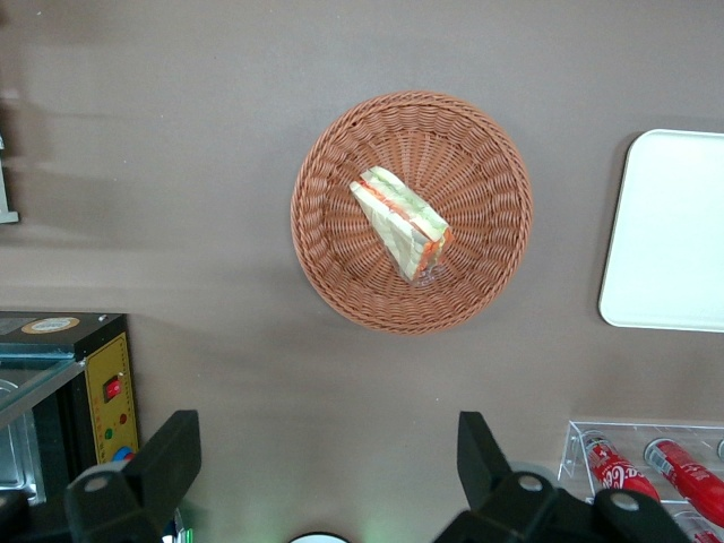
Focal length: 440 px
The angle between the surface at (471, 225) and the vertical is 87 deg.
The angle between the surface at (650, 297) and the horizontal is 1 deg.
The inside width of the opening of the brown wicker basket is 27 centimetres.
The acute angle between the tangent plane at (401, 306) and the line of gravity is 39 deg.
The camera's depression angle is 78 deg.
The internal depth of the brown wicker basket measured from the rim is 5 centimetres.
